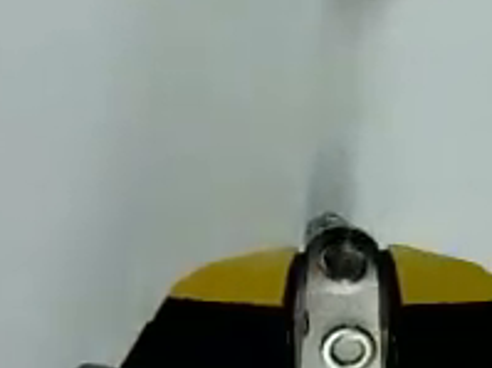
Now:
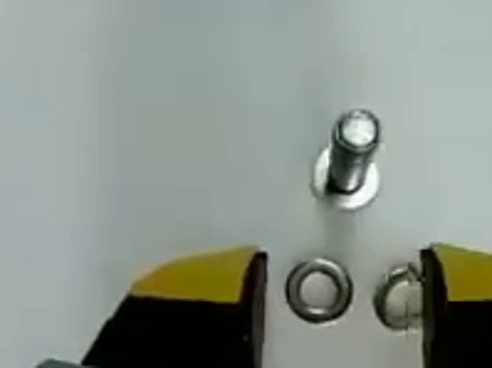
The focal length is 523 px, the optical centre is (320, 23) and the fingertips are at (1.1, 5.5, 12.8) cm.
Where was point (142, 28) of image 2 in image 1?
[188, 53]
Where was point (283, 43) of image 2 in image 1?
[314, 109]
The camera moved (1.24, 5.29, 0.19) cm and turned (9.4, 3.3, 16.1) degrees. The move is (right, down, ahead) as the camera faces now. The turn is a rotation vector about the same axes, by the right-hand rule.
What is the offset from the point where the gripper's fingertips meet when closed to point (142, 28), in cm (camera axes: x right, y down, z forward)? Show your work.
In image 1: (188, 53)
Lens distortion: small
Without the rotation = (188, 53) rotated by (-9.4, -3.3, -16.1) degrees = (178, 183)
Disparity in y = 183 − 28 = 155 px
Pixels from centre = 183 − 23 = 160 px
Depth = (focal length × move down − pixels from centre × move ahead) / disparity = (523 × 5.29 − 160 × 0.19) / 155 = (2766.67 − 30.4) / 155 = 2736.27 / 155 = 17.7 cm
Right of the camera ≈ -6.3 cm
Down from the camera ≈ 0.2 cm
From the fingertips = (right, down, depth) − fingertips = (-6.3, 0.2, 17.7) − (1.1, 5.5, 12.8) = (-7.4, -5.3, 4.9) cm
Is that point where the fingertips would close? no
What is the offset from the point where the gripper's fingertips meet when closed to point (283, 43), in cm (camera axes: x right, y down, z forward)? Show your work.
In image 1: (314, 109)
Lens distortion: small
Without the rotation = (314, 109) rotated by (-9.4, -3.3, -16.1) degrees = (321, 202)
Disparity in y = 202 − 43 = 159 px
Pixels from centre = 202 − 23 = 179 px
Depth = (focal length × move down − pixels from centre × move ahead) / disparity = (523 × 5.29 − 179 × 0.19) / 159 = (2766.67 − 34.01) / 159 = 2732.66 / 159 = 17.2 cm
Right of the camera = (x − centre x) × depth / focal length = (283 − 320) × 17.2 / 523 = -1.2 cm
Down from the camera = (y − centre y) × depth / focal length = (43 − 23) × 17.2 / 523 = 0.7 cm
From the fingertips = (right, down, depth) − fingertips = (-1.2, 0.7, 17.2) − (1.1, 5.5, 12.8) = (-2.3, -4.8, 4.4) cm
Is that point where the fingertips would close? no
